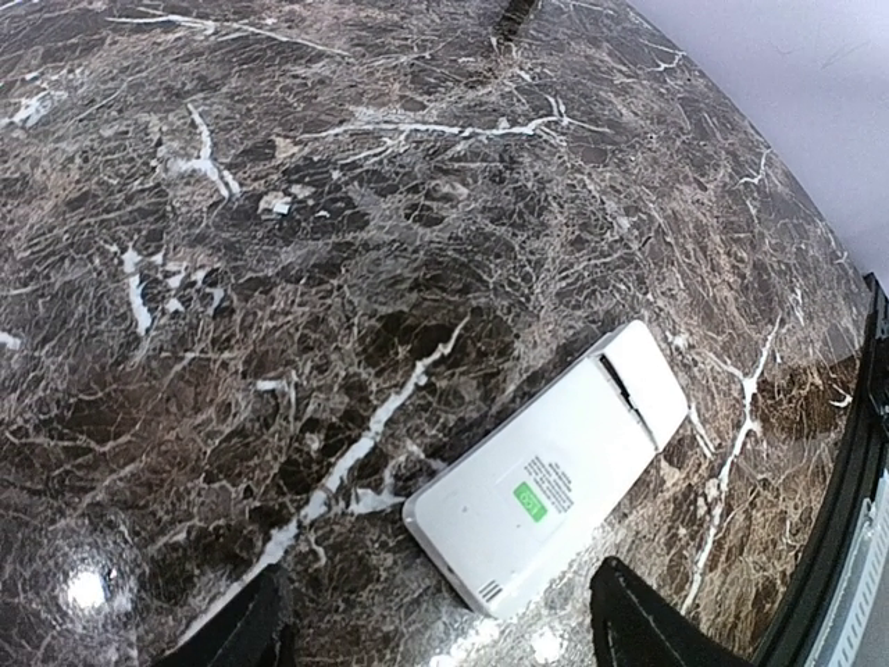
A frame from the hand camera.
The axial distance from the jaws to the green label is 6 cm.
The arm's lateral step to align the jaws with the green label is 3 cm right.
